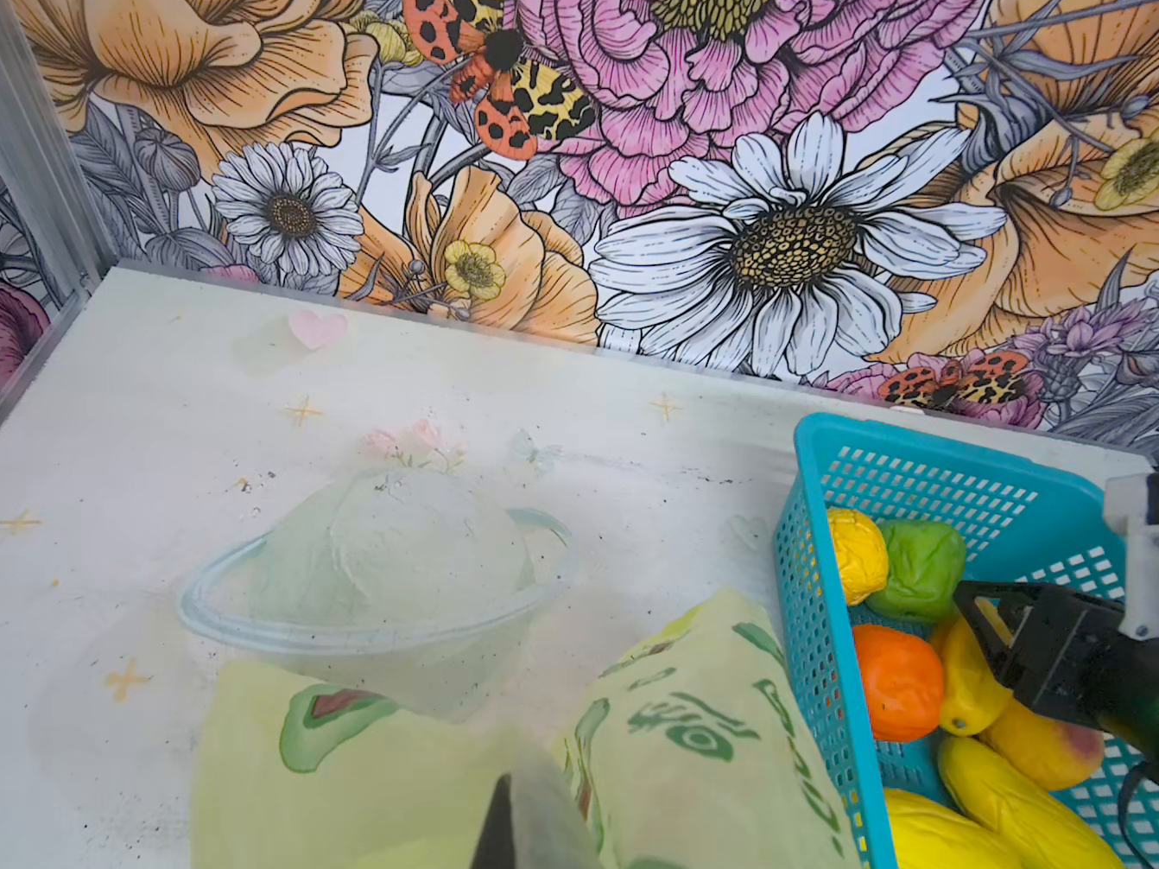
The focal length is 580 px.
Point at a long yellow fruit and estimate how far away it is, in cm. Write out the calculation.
Position in the image: (1072, 865)
Endpoints: (1021, 862), (1068, 809)
Span in the image = √((1068 − 1021)² + (862 − 809)²) = 71 px
Actual span ≈ 4.3 cm
Depth = focal length × actual span ÷ span in the image = 580 × 4.3 ÷ 71 = 35.1 cm
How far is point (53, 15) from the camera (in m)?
0.41
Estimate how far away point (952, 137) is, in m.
0.45
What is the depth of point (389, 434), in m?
0.49
